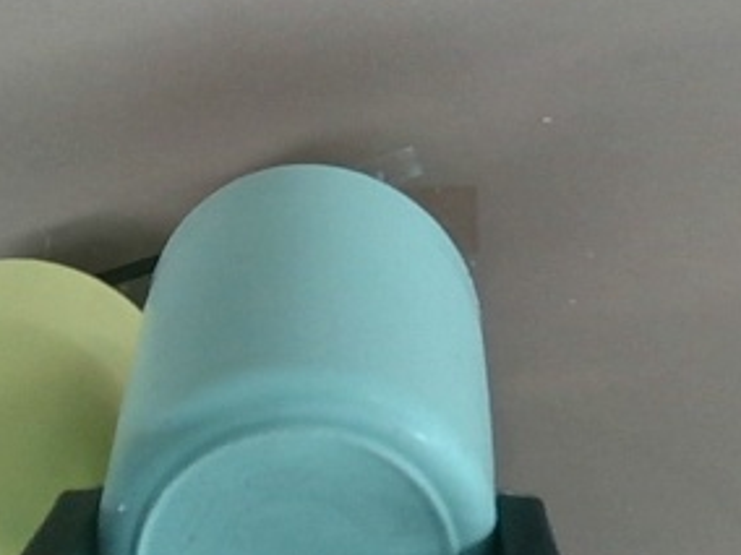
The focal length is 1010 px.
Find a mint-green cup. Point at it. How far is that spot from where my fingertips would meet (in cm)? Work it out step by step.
Where the fingertips would meet: pixel (308, 545), depth ~ 16.4 cm
Mint-green cup: pixel (301, 475), depth ~ 13.9 cm
Forward = object depth - fingertip depth = 13.9 - 16.4 = -2.5 cm
Right of the fingertips ~ 0.1 cm
Down from the fingertips ~ -1.9 cm
Total distance = sqrt(forward**2 + right**2 + down**2) = sqrt((-2.5)**2 + 0.1**2 + (-1.9)**2) = 3.1 cm
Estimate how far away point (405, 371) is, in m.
0.148
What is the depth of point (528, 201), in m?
0.333
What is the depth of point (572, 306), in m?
0.343
